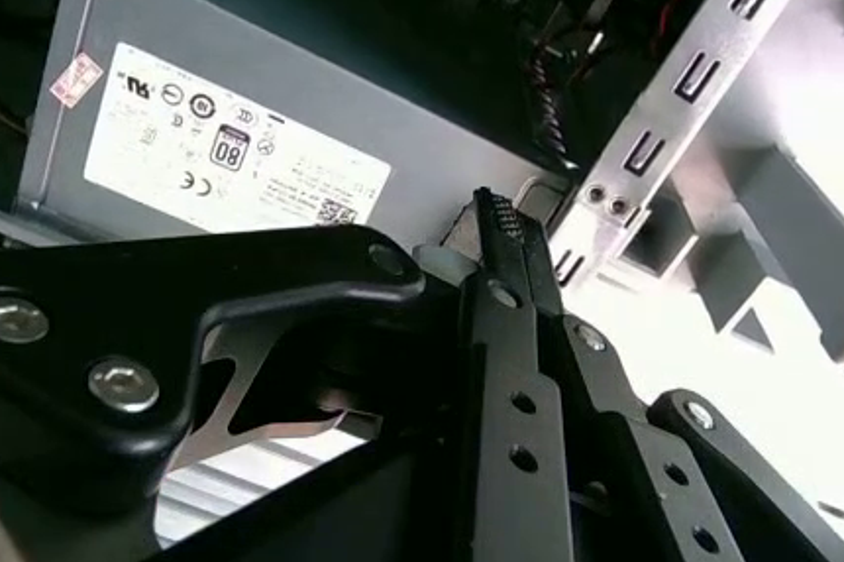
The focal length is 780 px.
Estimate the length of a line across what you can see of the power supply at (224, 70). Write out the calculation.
True size: about 15.2 cm
Edge pixels: (46, 66), (523, 78)
Size in the image = sqrt((523 - 46)^2 + (78 - 66)^2) = 477 px
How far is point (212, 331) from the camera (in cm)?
9.0
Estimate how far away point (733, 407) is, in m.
0.451
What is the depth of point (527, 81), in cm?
27.8
